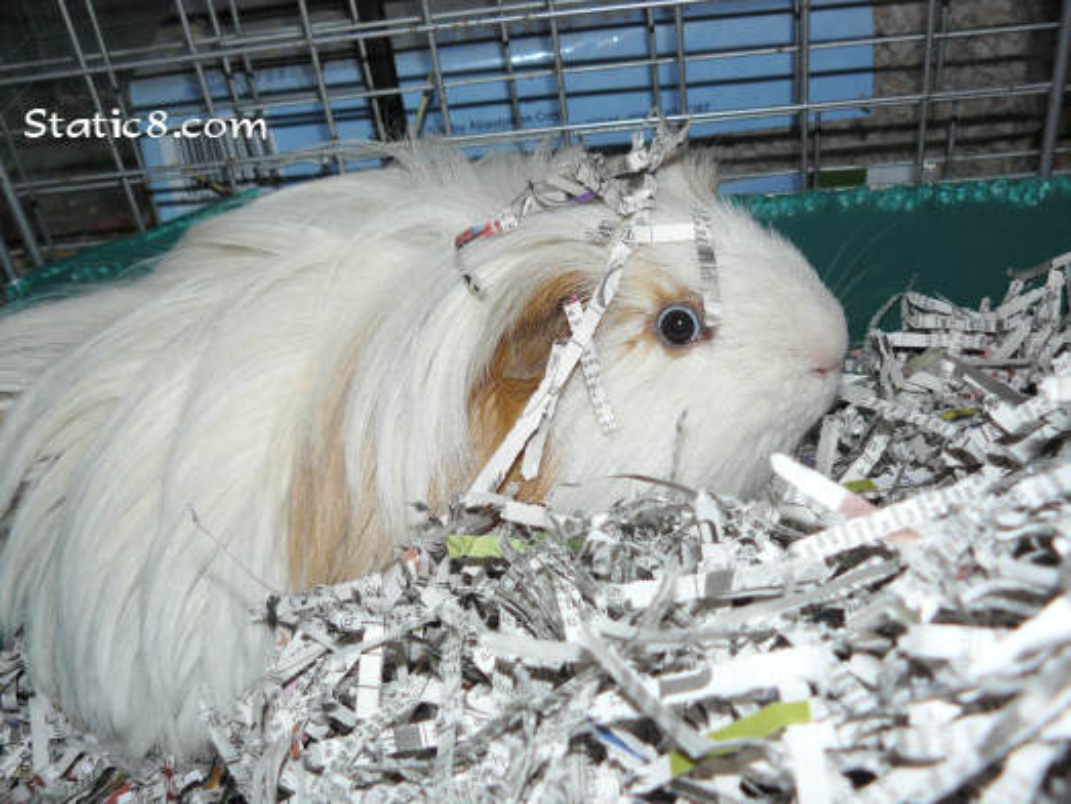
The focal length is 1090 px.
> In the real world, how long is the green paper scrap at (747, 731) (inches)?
1.1 in
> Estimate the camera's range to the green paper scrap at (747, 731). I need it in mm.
207 mm
